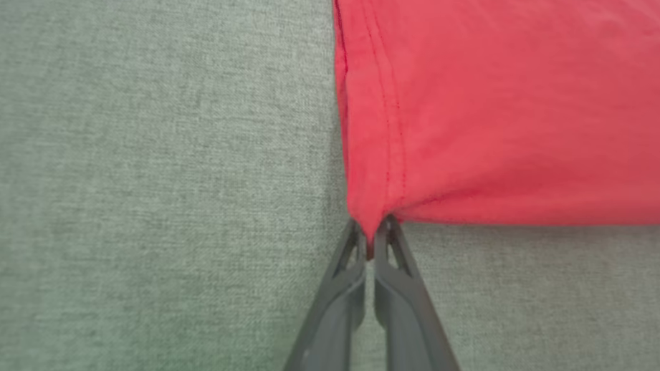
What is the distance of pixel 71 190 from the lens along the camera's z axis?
0.368 ft

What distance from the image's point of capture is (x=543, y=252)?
0.132 m

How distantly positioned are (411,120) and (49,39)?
13.6 cm

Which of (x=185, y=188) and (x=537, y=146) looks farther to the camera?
(x=537, y=146)

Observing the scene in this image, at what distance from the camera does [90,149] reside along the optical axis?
119mm

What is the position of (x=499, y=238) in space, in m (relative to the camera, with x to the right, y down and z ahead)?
(0.067, 0.021, 0.130)

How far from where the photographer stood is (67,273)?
10.3cm

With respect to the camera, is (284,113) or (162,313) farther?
(284,113)

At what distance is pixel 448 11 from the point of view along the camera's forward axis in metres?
0.182

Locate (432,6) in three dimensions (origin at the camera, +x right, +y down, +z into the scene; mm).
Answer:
(53, -92, 180)

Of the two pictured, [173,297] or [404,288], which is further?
[173,297]

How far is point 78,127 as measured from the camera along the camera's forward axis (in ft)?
0.398

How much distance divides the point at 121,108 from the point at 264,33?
0.064 meters

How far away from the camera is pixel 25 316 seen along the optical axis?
9.7 centimetres

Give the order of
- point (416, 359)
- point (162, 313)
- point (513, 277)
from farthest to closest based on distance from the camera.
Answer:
point (513, 277) > point (162, 313) > point (416, 359)

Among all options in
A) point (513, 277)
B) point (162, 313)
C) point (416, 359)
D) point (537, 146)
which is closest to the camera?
point (416, 359)

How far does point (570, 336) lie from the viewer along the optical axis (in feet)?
0.392

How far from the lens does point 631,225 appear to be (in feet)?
0.487

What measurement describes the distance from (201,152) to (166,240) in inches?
1.25

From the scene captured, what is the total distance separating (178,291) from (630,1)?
12.54 inches

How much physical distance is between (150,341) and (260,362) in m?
0.031

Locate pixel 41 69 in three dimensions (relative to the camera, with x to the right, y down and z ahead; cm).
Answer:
(-9.9, -4.0, 12.9)

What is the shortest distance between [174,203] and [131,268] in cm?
2.3
